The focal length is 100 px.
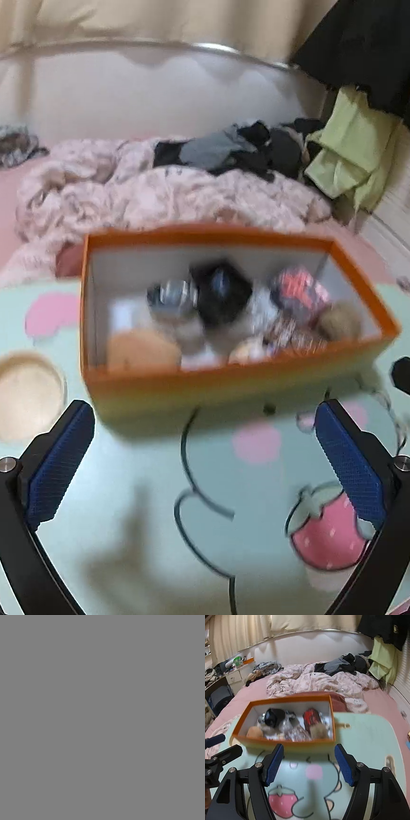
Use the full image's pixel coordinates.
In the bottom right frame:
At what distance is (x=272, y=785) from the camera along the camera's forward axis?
15.9 centimetres

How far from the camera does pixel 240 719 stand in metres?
0.220

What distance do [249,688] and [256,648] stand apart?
76.0 cm

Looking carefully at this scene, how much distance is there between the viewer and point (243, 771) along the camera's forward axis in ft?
0.201

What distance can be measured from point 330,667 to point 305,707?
2.830ft

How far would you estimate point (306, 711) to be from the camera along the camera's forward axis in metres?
0.271

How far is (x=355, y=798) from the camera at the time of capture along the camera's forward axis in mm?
38

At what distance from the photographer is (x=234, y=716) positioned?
660 mm

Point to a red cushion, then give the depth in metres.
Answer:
(338, 702), 0.345 metres

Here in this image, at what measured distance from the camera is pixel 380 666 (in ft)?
2.066

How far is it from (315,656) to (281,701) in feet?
3.955

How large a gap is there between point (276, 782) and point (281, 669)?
4.715 ft

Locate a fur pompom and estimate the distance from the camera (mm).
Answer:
(319, 730), 187 mm

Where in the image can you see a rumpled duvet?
(314,684)

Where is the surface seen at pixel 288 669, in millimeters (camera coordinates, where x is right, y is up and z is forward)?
(-179, 456, 833)

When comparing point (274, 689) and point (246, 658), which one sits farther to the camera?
point (246, 658)

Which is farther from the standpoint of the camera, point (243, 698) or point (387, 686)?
point (243, 698)

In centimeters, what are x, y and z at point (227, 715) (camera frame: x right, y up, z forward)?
(-74.0, 2.3, 68.0)

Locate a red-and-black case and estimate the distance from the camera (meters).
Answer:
(311, 719), 0.222 meters

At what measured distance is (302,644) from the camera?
3.422 ft

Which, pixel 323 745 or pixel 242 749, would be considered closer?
pixel 323 745
